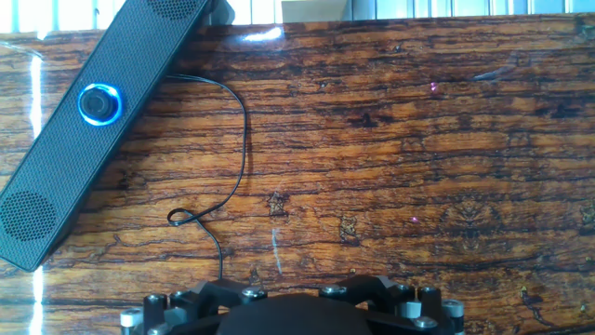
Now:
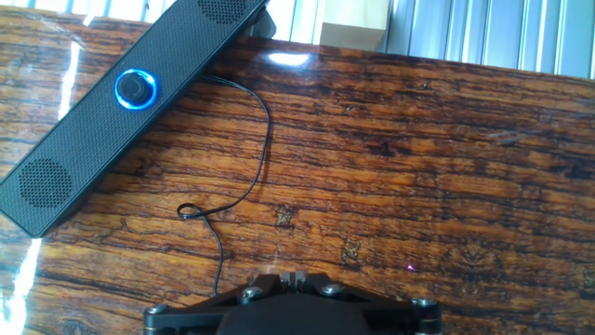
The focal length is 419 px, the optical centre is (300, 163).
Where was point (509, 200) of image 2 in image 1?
[498, 151]
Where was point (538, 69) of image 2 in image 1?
[511, 11]
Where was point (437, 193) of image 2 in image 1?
[425, 155]
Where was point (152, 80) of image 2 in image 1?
[115, 92]
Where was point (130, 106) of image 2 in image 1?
[98, 123]
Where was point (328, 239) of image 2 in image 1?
[324, 220]
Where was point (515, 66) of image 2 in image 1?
[487, 11]
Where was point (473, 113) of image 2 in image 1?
[451, 68]
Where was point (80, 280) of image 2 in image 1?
[85, 301]
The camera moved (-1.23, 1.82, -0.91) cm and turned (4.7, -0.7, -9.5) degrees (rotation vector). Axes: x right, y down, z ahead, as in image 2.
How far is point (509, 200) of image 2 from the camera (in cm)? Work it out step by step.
Match in image 1: (498, 151)
Lens distortion: small
Corrected for the turn = (498, 151) rotated by (-4.7, 0.7, 9.5) degrees = (502, 219)
Parallax in y = 219 - 200 = 19 px
Pixels from centre = 219 - 163 = 56 px
Depth = (focal length * move down - pixels from centre * move ahead) / parallax = (419 * 1.82 - 56 * (-0.91)) / 19 = (762.58 - (-50.96)) / 19 = 813.54 / 19 = 42.8 cm
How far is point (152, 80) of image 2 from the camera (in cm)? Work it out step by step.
Match in image 1: (115, 92)
Lens distortion: small
Corrected for the turn = (115, 92) rotated by (-4.7, 0.7, 9.5) degrees = (135, 99)
Parallax in y = 99 - 80 = 19 px
Pixels from centre = 99 - 163 = -64 px
Depth = (focal length * move down - pixels from centre * move ahead) / parallax = (419 * 1.82 - (-64) * (-0.91)) / 19 = (762.58 - 58.24) / 19 = 704.34 / 19 = 37.1 cm
